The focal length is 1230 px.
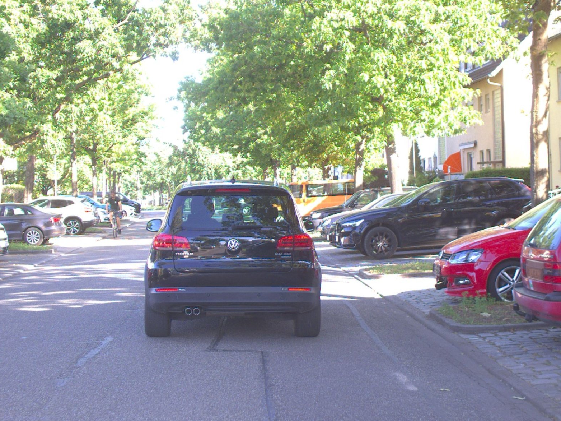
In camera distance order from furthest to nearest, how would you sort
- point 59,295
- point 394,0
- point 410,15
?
point 394,0
point 410,15
point 59,295

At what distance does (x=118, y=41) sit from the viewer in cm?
4098

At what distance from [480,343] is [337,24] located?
85.5 ft

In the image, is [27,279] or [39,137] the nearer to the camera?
[27,279]

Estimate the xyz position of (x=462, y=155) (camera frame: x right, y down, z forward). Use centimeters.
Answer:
(997, -300, 6767)

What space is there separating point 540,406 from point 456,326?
4.59 m

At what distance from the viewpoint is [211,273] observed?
11836mm

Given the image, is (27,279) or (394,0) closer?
(27,279)

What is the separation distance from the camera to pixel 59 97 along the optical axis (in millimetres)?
42646

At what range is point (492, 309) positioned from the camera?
14.4 meters

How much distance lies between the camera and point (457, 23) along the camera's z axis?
4190cm

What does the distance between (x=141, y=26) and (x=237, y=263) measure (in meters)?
32.8

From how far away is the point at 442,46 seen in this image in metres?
37.2

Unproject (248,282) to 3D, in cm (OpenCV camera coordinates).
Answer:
(-31, 69, 1183)

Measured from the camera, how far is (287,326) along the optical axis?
12.5m

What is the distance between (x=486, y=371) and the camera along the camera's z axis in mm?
11348

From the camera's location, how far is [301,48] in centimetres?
4183

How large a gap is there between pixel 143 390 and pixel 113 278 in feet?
47.2

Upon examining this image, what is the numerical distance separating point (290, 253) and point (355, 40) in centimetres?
2675

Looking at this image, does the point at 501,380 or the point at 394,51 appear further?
the point at 394,51

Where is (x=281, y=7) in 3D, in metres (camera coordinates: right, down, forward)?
(0.06, -7.83, 47.76)

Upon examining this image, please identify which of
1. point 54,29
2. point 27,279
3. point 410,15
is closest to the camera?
point 27,279

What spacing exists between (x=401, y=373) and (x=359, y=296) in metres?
8.00
